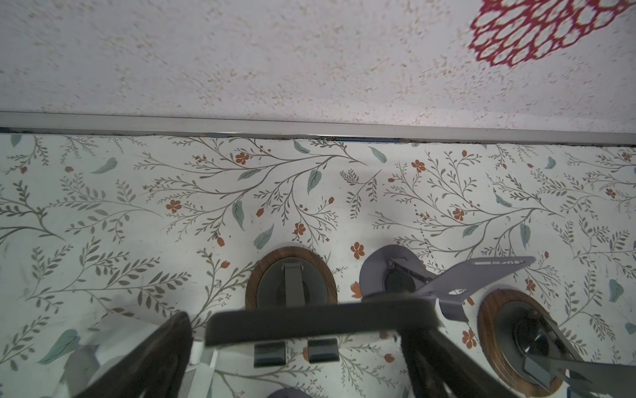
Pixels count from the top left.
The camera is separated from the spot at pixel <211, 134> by 29 centimetres.
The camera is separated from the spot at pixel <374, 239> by 26 centimetres.
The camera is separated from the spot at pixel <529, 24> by 24 centimetres.
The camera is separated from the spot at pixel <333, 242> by 26 centimetres.
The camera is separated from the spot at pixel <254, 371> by 21 centimetres.
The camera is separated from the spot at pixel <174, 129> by 29 centimetres.
